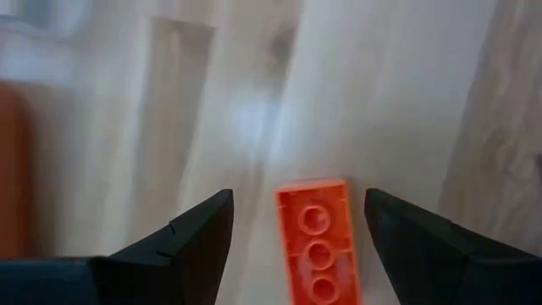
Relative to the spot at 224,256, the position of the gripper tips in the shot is higher.
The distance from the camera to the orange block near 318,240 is 12 cm.
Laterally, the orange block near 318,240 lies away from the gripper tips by 1 cm right.
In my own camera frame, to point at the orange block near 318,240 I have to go down.
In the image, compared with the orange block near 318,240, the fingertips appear higher.
